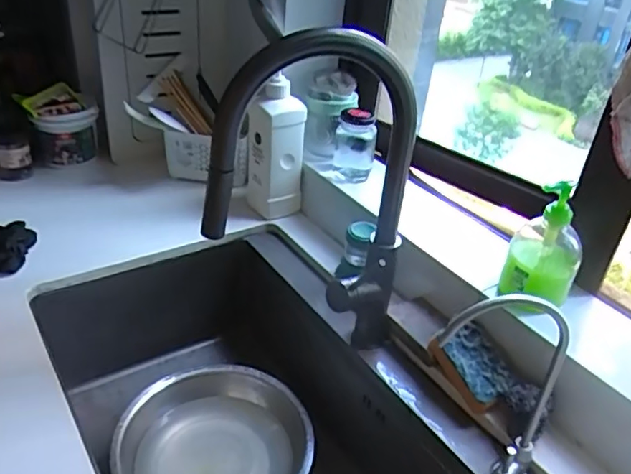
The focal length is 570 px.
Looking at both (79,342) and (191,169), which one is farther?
(191,169)

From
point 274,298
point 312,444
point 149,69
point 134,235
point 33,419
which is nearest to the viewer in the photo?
point 33,419

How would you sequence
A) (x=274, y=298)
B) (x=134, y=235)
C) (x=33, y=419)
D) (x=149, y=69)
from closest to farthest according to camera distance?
(x=33, y=419) < (x=134, y=235) < (x=274, y=298) < (x=149, y=69)

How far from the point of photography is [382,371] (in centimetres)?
78.5

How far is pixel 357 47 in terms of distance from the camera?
0.579 meters

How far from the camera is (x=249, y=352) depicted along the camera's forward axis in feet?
3.505

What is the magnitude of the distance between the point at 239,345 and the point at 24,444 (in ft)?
1.603

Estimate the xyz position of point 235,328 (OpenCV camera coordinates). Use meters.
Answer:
(-0.150, 0.171, 1.058)

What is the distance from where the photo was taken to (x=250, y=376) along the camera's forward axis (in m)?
0.926

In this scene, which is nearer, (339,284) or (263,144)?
(339,284)

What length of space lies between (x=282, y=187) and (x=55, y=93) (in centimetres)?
48.0

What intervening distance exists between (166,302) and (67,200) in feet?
0.850

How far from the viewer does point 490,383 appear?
0.699 metres

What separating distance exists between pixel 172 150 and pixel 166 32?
23.2 centimetres

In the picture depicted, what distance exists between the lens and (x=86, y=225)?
0.950 m

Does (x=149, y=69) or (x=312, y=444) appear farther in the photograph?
(x=149, y=69)

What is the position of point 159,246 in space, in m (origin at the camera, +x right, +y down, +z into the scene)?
(-0.256, 0.016, 0.926)

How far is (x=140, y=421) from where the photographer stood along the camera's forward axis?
852mm

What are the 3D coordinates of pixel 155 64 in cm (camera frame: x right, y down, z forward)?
(-32.4, -34.7, 114.2)

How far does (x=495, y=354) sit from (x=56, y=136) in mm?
888

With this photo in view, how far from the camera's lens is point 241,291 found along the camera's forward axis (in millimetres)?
1039

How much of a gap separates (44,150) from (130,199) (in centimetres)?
22.7

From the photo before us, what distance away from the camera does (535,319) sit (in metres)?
0.709
